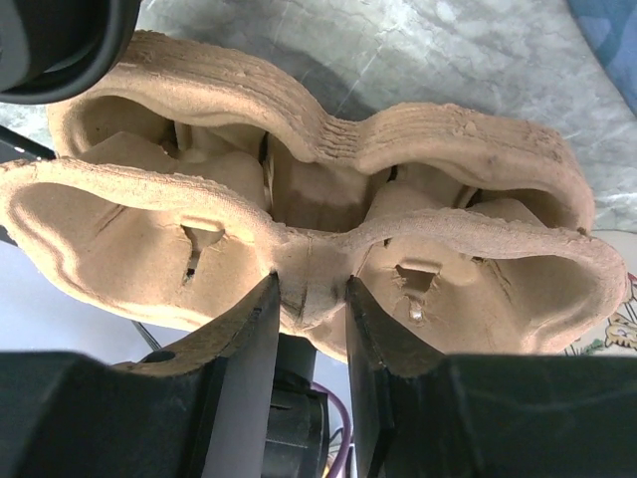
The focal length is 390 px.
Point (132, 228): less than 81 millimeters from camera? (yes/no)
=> no
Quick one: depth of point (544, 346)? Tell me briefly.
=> Point (544, 346) appears at a camera distance of 151 millimeters.
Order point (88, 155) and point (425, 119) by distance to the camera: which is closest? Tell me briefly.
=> Of point (88, 155) and point (425, 119), nearest the camera position is point (88, 155).
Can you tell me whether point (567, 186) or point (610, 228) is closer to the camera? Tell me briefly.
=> Between point (567, 186) and point (610, 228), the one that comes first in depth is point (567, 186).
